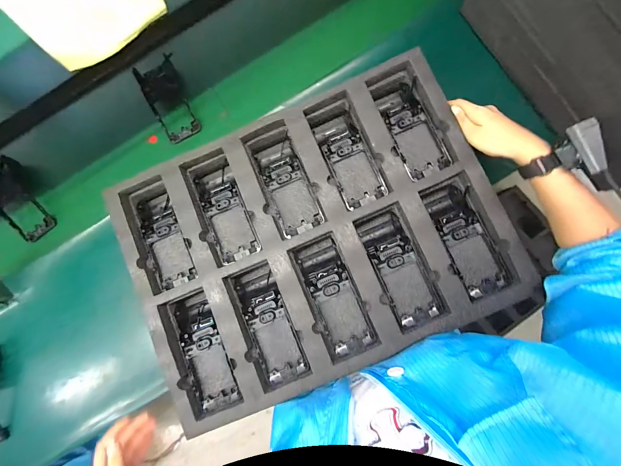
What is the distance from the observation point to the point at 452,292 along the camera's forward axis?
0.407 m

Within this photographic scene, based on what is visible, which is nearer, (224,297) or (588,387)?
(588,387)

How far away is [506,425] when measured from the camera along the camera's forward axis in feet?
0.638

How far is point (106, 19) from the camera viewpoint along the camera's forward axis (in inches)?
10.67

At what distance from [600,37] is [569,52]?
1.47 inches

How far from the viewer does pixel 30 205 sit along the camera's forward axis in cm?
55.5

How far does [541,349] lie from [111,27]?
0.541 metres

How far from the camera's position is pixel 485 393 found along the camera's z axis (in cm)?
24.4

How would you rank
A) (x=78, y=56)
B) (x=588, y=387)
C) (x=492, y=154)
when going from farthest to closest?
1. (x=492, y=154)
2. (x=78, y=56)
3. (x=588, y=387)

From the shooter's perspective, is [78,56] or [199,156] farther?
[199,156]

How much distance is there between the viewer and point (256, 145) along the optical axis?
48.7 cm

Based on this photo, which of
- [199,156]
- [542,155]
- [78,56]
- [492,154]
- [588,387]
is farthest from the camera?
[199,156]

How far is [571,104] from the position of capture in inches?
16.98

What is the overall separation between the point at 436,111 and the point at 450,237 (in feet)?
0.677

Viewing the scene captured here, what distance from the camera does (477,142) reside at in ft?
1.360

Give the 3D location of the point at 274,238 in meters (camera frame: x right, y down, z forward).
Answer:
(-0.058, 0.010, 0.435)

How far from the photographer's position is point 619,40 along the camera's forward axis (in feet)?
1.168

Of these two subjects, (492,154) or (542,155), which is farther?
(492,154)

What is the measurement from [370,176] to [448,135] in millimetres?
137

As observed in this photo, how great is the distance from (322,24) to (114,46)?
1.469 feet

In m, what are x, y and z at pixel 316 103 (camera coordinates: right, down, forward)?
(0.011, -0.219, 0.453)

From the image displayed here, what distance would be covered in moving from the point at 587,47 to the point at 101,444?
36.40 inches

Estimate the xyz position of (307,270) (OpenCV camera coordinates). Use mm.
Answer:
(-5, 68, 483)
